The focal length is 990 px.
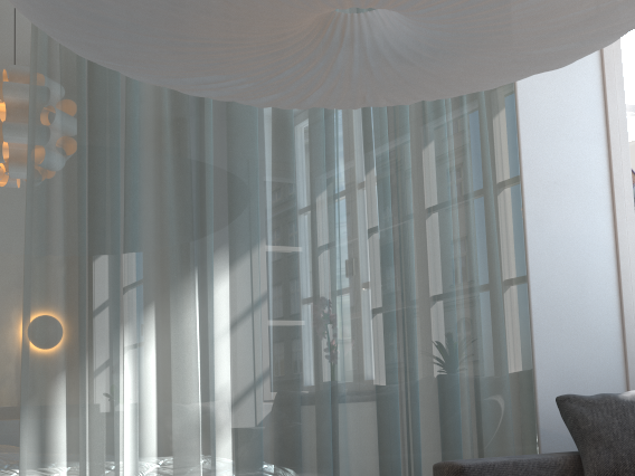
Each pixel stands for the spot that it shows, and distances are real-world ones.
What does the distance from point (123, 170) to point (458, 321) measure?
1.26 m

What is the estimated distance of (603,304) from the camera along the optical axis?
12.3 feet

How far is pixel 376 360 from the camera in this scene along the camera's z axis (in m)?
3.24

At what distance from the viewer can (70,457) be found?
8.96 feet

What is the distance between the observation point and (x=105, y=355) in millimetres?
2825

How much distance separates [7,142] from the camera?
9.21 feet

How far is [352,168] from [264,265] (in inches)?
18.9

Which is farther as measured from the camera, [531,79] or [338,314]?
[531,79]

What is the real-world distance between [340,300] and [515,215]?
82cm

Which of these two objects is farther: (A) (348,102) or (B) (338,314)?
(B) (338,314)

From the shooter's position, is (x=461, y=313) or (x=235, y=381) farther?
(x=461, y=313)

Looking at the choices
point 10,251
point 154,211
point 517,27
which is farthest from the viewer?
point 154,211

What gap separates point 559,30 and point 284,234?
4.49 feet

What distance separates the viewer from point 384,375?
3.24 m

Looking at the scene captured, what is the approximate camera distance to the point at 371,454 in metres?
3.17

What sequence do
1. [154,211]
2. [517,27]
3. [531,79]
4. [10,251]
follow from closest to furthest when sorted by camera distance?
[517,27] < [10,251] < [154,211] < [531,79]

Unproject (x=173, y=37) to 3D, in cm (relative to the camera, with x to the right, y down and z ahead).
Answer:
(-28, -39, 194)

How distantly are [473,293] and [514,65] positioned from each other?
1.42 meters

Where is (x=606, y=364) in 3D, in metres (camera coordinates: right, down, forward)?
(1.10, 0.48, 3.71)

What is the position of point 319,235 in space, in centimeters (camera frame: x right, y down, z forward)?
(1, -1, 322)

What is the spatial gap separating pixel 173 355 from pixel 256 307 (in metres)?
0.31

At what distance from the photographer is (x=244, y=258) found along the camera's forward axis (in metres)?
3.08

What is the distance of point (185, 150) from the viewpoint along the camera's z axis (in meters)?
3.05
